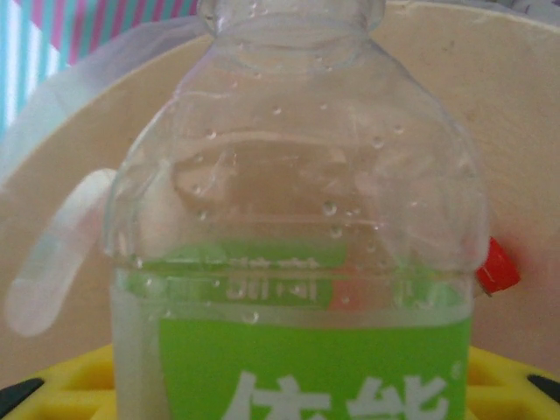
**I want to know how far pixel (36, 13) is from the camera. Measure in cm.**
~17.0 cm.

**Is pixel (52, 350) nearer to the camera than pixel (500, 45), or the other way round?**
Pixel (500, 45).

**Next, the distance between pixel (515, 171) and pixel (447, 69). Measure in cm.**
~5.8 cm.

